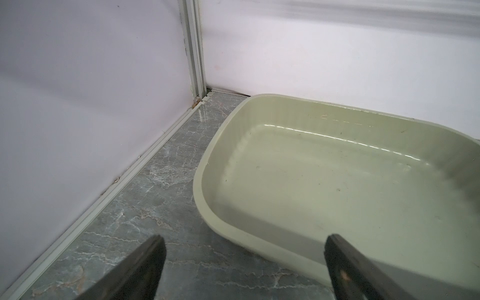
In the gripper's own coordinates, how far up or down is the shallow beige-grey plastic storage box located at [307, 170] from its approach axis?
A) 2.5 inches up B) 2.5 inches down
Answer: B
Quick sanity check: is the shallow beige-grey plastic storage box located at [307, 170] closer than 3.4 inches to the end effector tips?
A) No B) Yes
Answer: A
